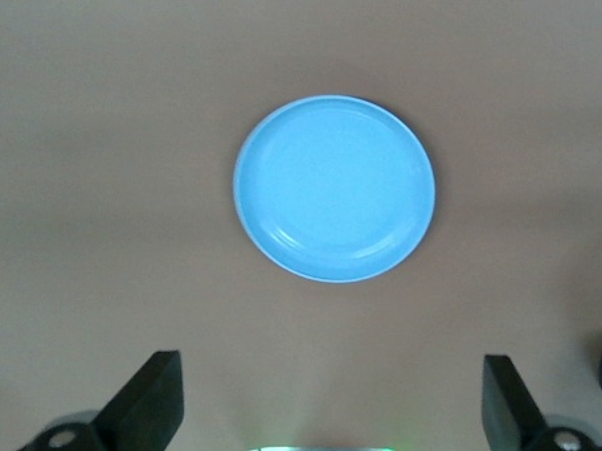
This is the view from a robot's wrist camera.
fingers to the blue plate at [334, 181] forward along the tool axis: 36.9 centimetres.
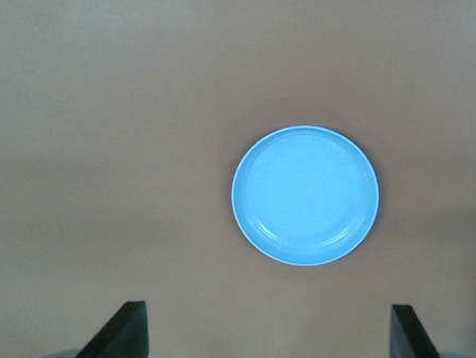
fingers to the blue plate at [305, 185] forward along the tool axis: 41.5 centimetres.
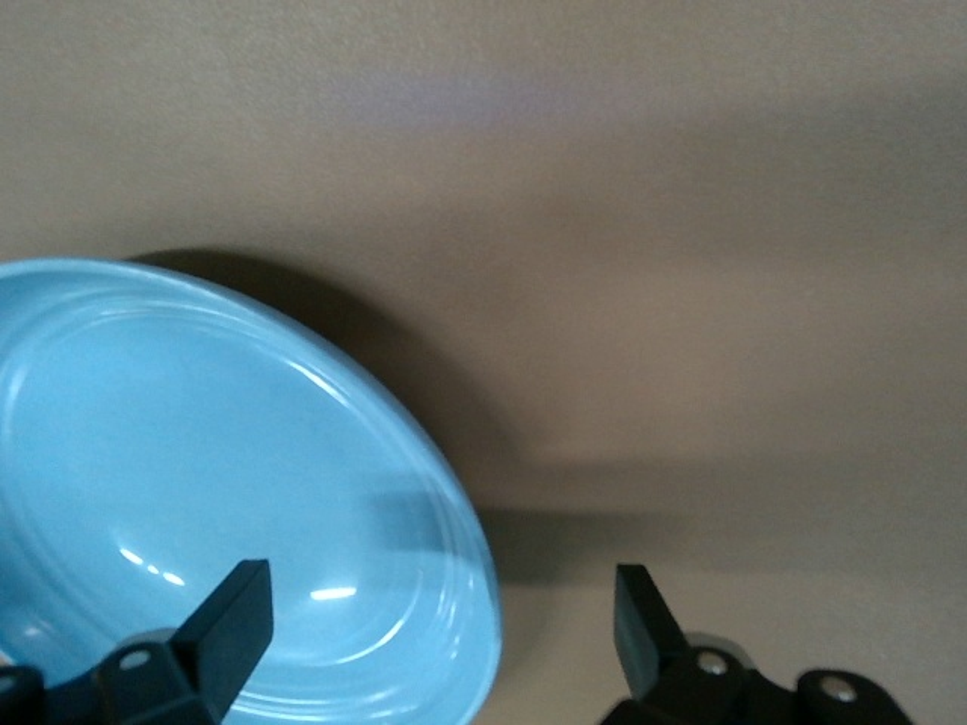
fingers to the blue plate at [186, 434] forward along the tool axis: 2.3 centimetres.
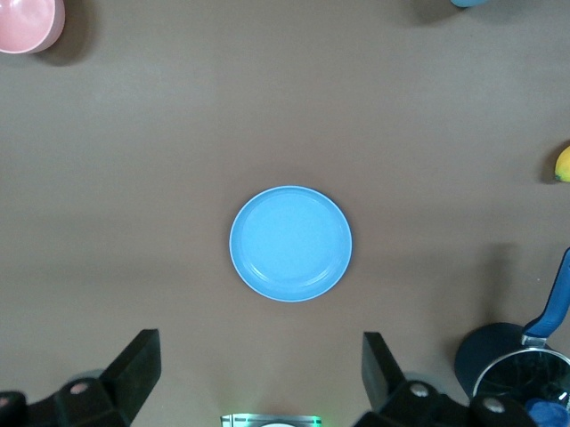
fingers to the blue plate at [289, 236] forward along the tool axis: 41.5 centimetres.
